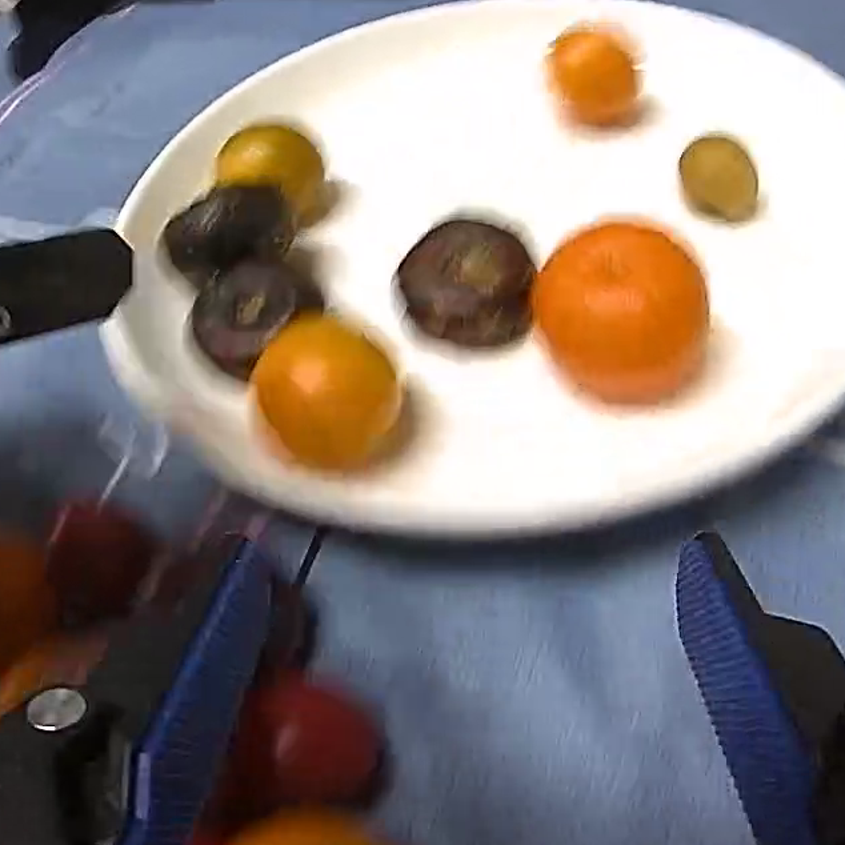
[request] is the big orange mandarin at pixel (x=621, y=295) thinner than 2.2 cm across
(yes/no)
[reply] No
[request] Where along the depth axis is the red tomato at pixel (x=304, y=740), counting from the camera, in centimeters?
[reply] 14.2
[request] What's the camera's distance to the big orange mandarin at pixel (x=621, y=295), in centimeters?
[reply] 19.2
